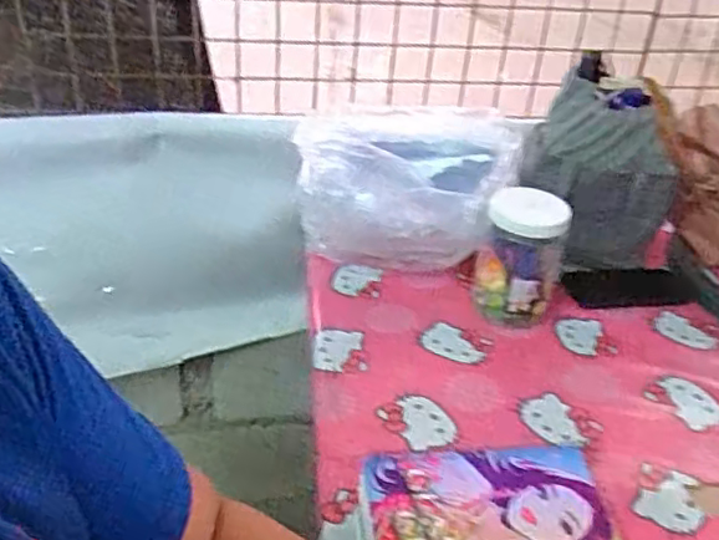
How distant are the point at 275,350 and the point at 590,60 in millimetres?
674

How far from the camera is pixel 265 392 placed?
1229 millimetres

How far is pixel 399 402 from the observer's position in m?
0.79

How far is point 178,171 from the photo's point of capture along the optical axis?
1.05 m

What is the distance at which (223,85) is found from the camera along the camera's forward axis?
102.5 centimetres

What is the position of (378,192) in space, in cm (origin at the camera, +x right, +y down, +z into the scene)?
(2.4, -9.9, 90.4)

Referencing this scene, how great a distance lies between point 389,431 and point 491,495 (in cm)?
17.9

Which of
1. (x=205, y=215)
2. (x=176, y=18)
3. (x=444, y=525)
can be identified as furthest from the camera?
(x=205, y=215)

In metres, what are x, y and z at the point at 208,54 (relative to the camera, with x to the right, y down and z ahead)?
(-0.213, -0.305, 1.006)

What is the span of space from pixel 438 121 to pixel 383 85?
97 millimetres

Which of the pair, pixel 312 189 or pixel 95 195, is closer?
pixel 312 189

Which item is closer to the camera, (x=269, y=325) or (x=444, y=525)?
(x=444, y=525)

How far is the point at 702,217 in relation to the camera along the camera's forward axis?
3.368ft

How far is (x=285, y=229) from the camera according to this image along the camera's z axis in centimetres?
110.8

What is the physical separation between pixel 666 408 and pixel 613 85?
44.8cm

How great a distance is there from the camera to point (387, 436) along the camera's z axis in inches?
29.69

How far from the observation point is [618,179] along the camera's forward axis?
962 millimetres

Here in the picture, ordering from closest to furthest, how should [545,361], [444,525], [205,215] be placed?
[444,525] → [545,361] → [205,215]

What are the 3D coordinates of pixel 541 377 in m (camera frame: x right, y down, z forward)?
(0.216, 0.127, 0.844)

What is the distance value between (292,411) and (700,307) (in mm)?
686

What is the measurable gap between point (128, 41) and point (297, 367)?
581 mm

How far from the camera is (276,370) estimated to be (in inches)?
47.97
